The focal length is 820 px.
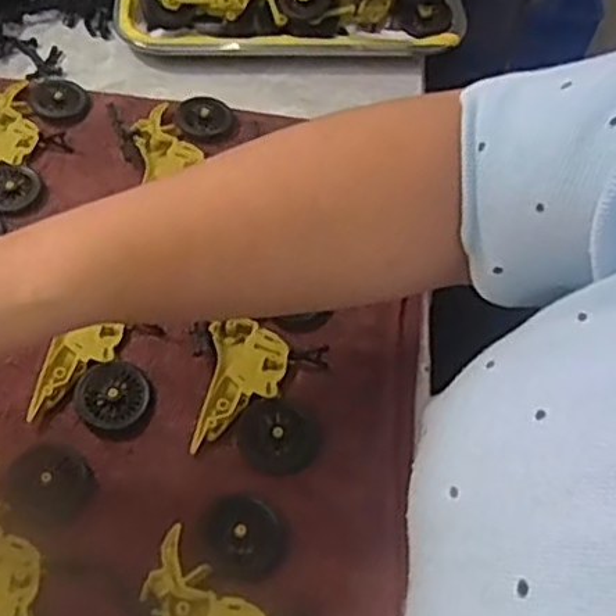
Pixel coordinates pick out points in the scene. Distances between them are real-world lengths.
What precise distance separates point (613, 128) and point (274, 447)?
215mm

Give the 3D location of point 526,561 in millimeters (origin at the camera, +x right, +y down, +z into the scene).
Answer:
(66, 76, 262)

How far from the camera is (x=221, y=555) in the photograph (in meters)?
0.368

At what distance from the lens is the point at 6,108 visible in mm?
524

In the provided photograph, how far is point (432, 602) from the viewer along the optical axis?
0.976 feet

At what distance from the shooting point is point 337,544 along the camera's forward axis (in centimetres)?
38.1

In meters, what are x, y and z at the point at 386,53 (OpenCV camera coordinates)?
(0.056, -0.186, 0.590)

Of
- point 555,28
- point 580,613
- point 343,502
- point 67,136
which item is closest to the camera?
point 580,613

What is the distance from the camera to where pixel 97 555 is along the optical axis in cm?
36.7

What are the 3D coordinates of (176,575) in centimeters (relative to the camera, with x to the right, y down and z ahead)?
(-5.8, 11.5, 36.1)

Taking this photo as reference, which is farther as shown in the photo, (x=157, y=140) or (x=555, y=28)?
(x=555, y=28)

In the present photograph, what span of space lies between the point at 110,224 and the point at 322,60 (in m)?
0.337

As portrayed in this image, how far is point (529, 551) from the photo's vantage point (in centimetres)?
26.2

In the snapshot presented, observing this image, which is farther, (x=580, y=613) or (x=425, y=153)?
(x=425, y=153)

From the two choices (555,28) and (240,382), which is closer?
(240,382)

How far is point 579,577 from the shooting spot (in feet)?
0.796

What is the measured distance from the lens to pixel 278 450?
1.334 ft

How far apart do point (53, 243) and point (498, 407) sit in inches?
6.78

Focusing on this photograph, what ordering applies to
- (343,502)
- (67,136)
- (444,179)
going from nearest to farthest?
(444,179), (343,502), (67,136)

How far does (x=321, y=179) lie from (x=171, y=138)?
23.4 cm

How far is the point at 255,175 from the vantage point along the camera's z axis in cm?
31.5

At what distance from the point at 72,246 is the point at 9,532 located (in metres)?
0.152

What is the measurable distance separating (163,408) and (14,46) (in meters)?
0.328
